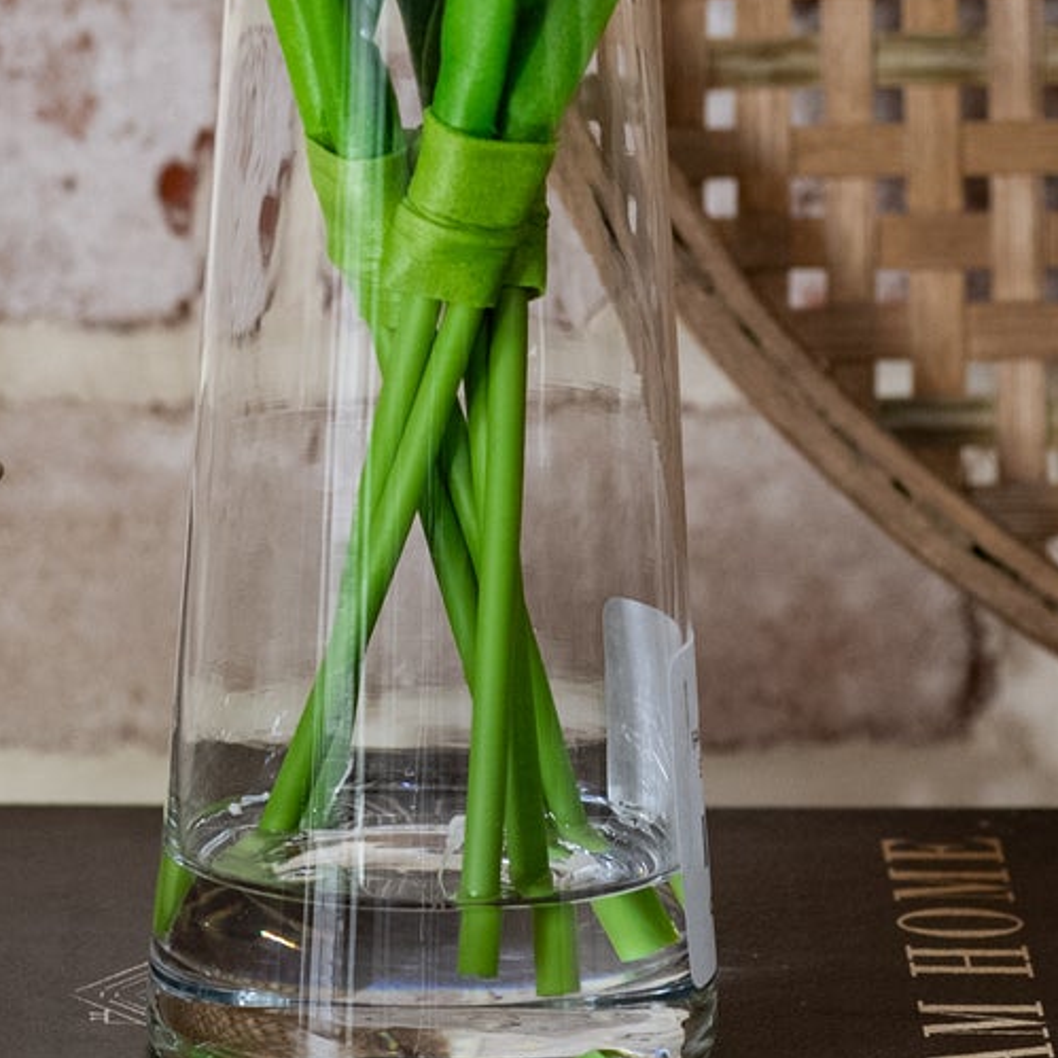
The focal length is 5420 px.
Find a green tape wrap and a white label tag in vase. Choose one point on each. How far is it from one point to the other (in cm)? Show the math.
Green tape wrap: pixel (471, 219), depth ≈ 68.8 cm
White label tag in vase: pixel (662, 755), depth ≈ 71.2 cm
Offset in the image plane ≈ 7.7 cm
Depth offset = 71.2 - 68.8 = 2.4 cm
Total distance = √(offset in the image plane² + depth offset²) = √(7.7² + 2.4²) = 8.1 cm
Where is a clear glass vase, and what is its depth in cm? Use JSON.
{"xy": [437, 556], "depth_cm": 69.7}
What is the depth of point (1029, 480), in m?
0.86
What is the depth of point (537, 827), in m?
0.70
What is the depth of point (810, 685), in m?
0.91
